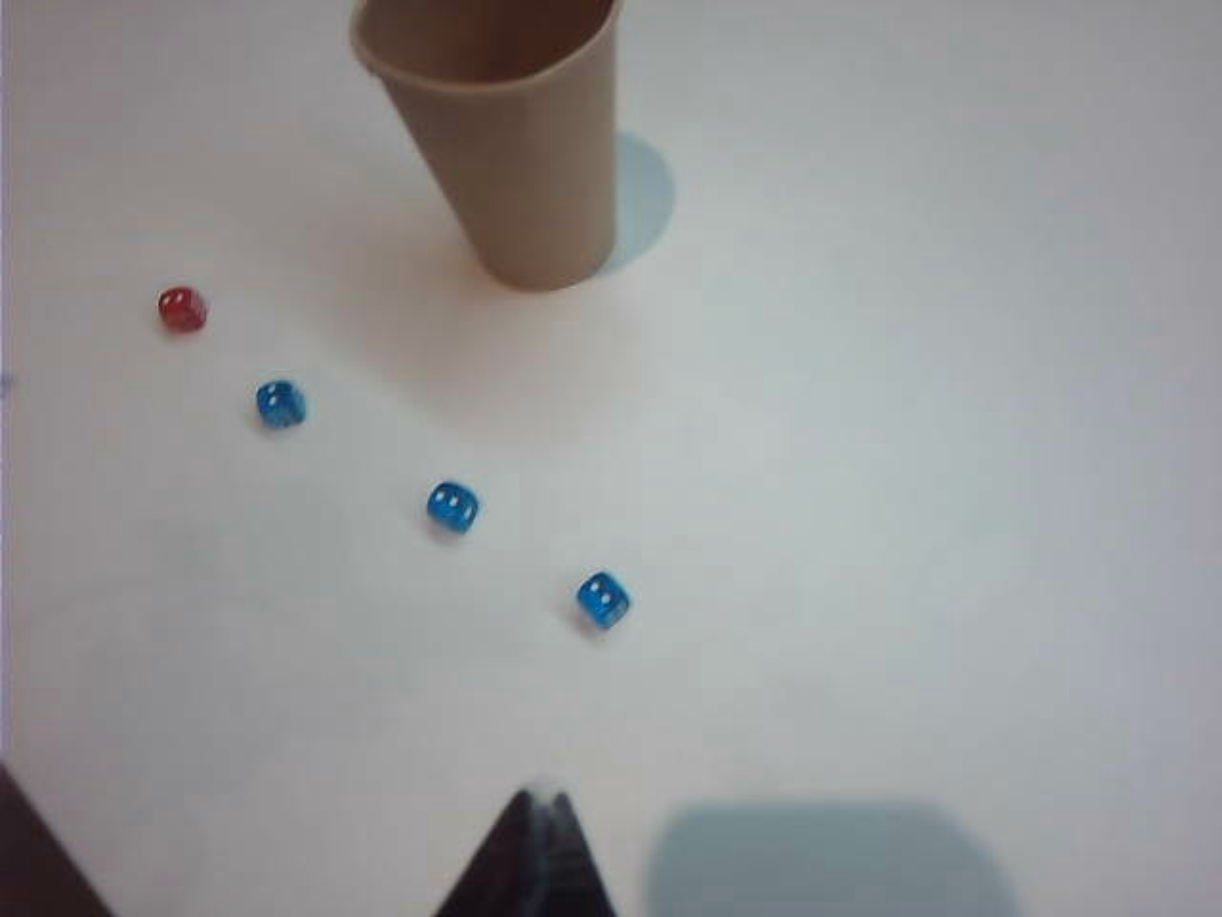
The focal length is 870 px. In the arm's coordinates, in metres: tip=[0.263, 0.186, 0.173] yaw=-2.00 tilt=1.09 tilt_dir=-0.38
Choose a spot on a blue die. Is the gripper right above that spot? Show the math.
Blue die: pixel (604, 600)
Spot straight below the gripper: (642, 898)
Offset right in the picture: about -0.010 m
Offset up in the picture: about 0.073 m
Picture right, in the arm's axes = (cos(yaw), sin(yaw)) = (cos(-2.00), sin(-2.00)) = (-0.416, -0.909)
Picture up, in the arm's axes = (-sin(yaw), cos(yaw)) = (0.909, -0.416)
Move = offset right * picture right + offset up * picture up = -0.010 * (-0.416, -0.909) + 0.073 * (0.909, -0.416) = (0.071, -0.021) m
New position = tip + move = (0.263, 0.186) + (0.071, -0.021) = (0.334, 0.165) m
Length of the move = sqrt(0.071^2 + (-0.021)^2) = 0.074 m
Lined up (within 0.02 m)? 0.074 >= 0.02, so no
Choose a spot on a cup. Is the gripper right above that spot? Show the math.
Cup: pixel (524, 90)
Spot straight below the gripper: (642, 898)
Offset right in the picture: about -0.024 m
Offset up in the picture: about 0.180 m
Picture right, in the arm's axes = (cos(yaw), sin(yaw)) = (cos(-2.00), sin(-2.00)) = (-0.416, -0.909)
Picture up, in the arm's axes = (-sin(yaw), cos(yaw)) = (0.909, -0.416)
Move = offset right * picture right + offset up * picture up = -0.024 * (-0.416, -0.909) + 0.180 * (0.909, -0.416) = (0.174, -0.053) m
New position = tip + move = (0.263, 0.186) + (0.174, -0.053) = (0.437, 0.133) m
Length of the move = sqrt(0.174^2 + (-0.053)^2) = 0.182 m
Lined up (within 0.02 m)? 0.182 >= 0.02, so no
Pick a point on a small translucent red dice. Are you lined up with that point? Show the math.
Small translucent red dice: pixel (184, 310)
Spot straight below the gripper: (642, 898)
Offset right in the picture: about -0.165 m
Offset up in the picture: about 0.184 m
Picture right, in the arm's axes = (cos(yaw), sin(yaw)) = (cos(-2.00), sin(-2.00)) = (-0.416, -0.909)
Picture up, in the arm's axes = (-sin(yaw), cos(yaw)) = (0.909, -0.416)
Move = offset right * picture right + offset up * picture up = -0.165 * (-0.416, -0.909) + 0.184 * (0.909, -0.416) = (0.236, 0.073) m
New position = tip + move = (0.263, 0.186) + (0.236, 0.073) = (0.499, 0.259) m
Length of the move = sqrt(0.236^2 + 0.073^2) = 0.247 m
Lined up (within 0.02 m)? 0.247 >= 0.02, so no
